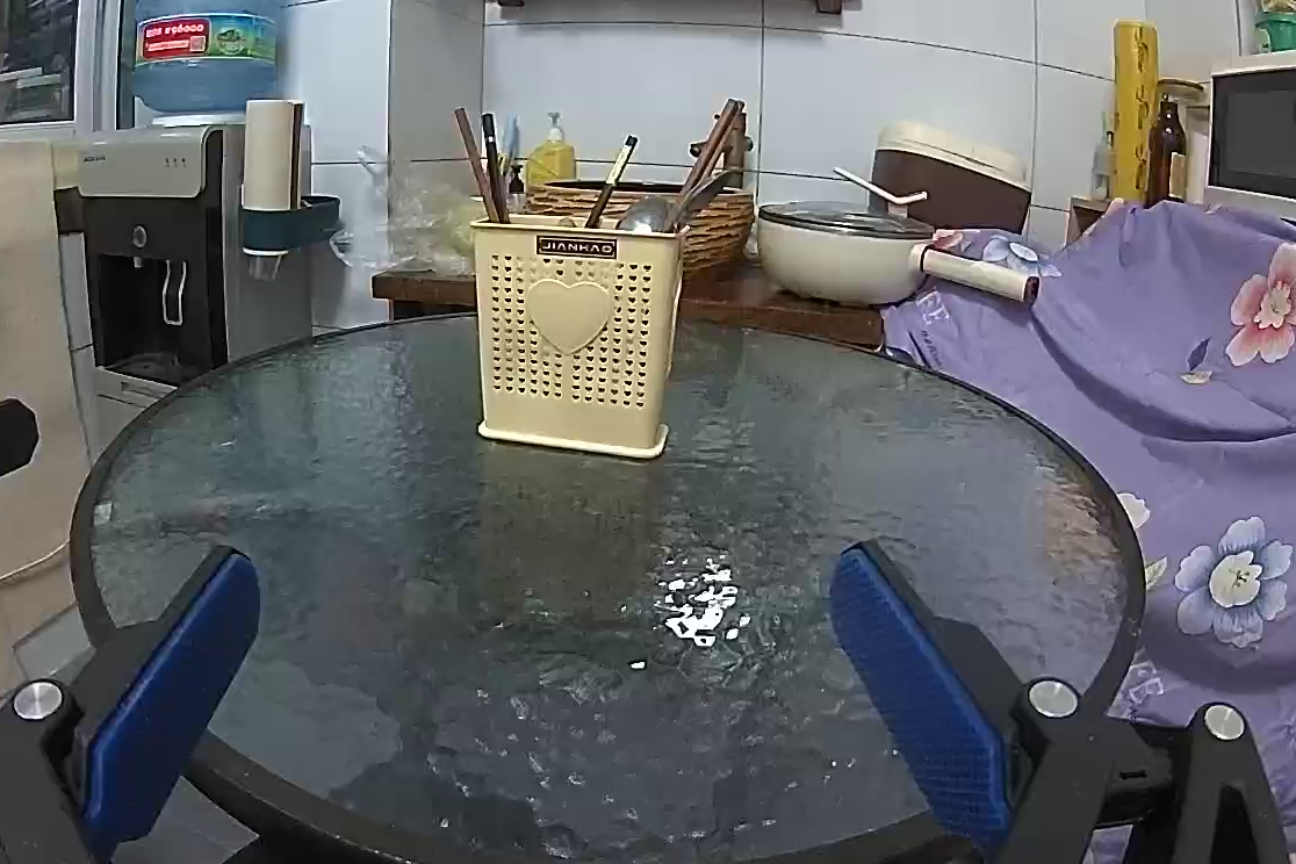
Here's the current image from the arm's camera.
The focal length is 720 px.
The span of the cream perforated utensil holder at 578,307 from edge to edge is 133 mm.
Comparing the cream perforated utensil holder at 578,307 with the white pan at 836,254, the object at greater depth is the white pan.
